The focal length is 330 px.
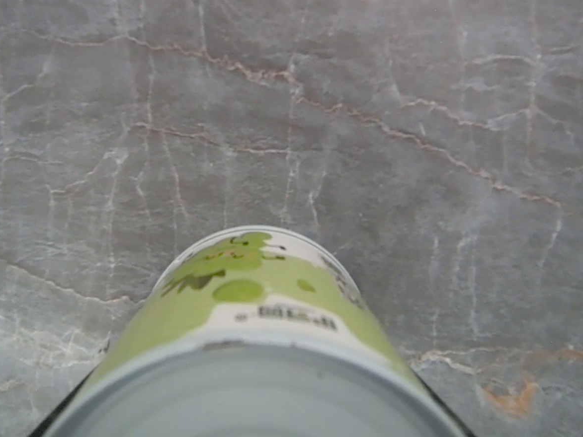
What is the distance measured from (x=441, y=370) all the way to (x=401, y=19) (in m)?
0.107

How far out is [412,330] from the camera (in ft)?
0.393

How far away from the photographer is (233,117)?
0.099 metres

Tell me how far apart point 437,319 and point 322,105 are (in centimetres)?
7.6

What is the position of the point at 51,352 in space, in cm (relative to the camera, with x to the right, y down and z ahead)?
(-8.0, 4.2, 10.6)

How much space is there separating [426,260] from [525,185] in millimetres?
38

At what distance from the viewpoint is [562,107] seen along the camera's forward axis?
11.1cm

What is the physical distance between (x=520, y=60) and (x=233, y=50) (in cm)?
8.8

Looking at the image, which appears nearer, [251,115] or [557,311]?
[251,115]

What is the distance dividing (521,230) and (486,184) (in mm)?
18

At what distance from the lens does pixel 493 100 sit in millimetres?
108

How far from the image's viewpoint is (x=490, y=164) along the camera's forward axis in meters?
0.112

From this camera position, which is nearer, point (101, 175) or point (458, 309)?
point (101, 175)

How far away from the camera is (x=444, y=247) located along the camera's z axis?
116 mm

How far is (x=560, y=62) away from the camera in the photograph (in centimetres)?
10.9

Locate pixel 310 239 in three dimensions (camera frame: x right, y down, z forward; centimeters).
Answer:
(0.6, 0.6, 11.0)

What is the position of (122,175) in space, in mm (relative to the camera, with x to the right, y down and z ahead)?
(-53, -13, 98)

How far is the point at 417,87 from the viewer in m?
0.105

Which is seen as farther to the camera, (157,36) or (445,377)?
(445,377)

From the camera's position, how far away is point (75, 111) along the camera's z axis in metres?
0.093
